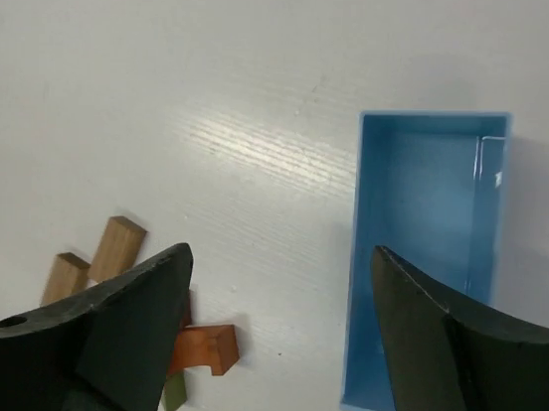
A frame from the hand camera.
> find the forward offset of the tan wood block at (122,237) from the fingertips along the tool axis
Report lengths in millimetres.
Only counting the approach direction, the tan wood block at (122,237) is forward of the fingertip plane by 109 millimeters.
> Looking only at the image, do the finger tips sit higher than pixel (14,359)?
Yes.
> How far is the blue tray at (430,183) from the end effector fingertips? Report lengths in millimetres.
From the fingertips, the distance to the blue tray at (430,183) comes to 161 millimeters.
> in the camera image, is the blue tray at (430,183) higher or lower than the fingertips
In the camera image, the blue tray at (430,183) appears higher than the fingertips.
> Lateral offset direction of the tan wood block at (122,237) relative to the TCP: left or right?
The tan wood block at (122,237) is positioned to the gripper's left.
